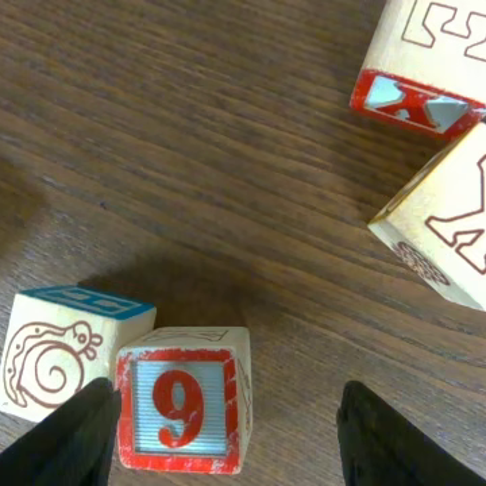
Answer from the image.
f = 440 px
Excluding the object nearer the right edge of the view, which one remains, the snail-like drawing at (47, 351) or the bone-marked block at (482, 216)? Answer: The snail-like drawing.
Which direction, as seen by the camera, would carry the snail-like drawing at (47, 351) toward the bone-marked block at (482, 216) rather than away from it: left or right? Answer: Right.
